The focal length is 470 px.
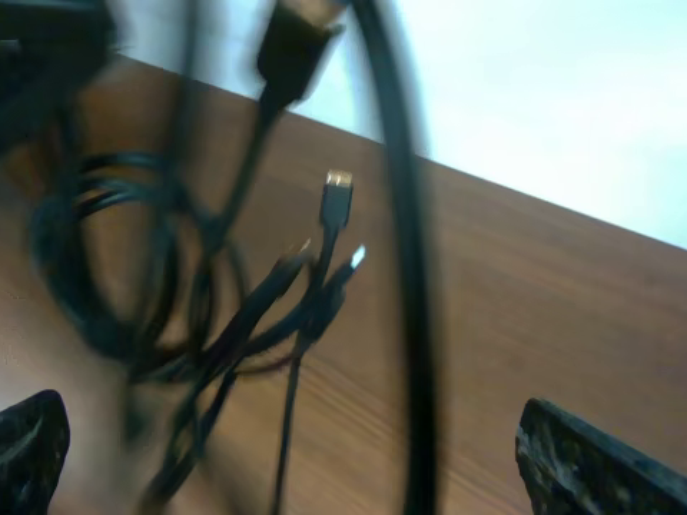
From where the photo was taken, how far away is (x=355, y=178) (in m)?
0.743

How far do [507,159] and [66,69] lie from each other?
0.655 metres

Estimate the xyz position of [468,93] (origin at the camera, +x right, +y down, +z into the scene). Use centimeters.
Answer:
(16.6, -22.1, 64.2)

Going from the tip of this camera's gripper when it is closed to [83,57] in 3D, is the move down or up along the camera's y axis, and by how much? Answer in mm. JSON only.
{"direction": "up", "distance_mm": 88}

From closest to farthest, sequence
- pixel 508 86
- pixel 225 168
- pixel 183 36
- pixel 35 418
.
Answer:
pixel 35 418, pixel 508 86, pixel 225 168, pixel 183 36

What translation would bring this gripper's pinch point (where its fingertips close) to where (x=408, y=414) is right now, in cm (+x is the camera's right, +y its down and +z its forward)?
(8.0, 13.9, 43.1)

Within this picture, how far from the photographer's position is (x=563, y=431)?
8.4 cm

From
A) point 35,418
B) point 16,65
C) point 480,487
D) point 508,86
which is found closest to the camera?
point 35,418

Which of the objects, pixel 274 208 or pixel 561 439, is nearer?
pixel 561 439

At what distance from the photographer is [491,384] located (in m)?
0.546

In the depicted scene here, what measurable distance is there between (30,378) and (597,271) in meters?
0.739

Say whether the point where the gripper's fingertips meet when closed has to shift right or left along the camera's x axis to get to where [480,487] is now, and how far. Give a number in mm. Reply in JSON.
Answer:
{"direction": "right", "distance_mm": 146}

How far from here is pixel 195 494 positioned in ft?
1.557

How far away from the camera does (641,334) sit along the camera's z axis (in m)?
0.581

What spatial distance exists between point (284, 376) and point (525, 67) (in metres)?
0.470

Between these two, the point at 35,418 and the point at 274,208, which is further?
the point at 274,208

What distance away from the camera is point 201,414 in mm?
524

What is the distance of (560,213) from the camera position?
0.691 metres

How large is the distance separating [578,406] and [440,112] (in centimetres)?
41.9

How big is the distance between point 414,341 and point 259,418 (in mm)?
205

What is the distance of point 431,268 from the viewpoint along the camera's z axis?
64.0cm

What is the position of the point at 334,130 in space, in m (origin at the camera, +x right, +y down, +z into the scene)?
(-0.018, -0.220, 0.810)

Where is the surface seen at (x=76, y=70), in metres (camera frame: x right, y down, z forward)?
(-0.073, -0.051, 0.119)

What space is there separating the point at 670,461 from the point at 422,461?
244 millimetres

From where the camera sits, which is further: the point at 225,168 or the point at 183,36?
the point at 183,36

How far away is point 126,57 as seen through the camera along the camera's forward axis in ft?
3.218

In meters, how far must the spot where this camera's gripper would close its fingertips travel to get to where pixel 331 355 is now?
0.479
